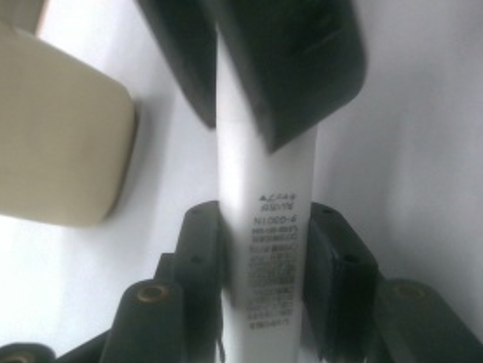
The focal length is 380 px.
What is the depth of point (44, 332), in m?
0.237
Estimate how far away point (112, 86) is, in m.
0.191
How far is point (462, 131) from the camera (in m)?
0.098
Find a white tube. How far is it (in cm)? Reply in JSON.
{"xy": [265, 180], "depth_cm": 8.5}
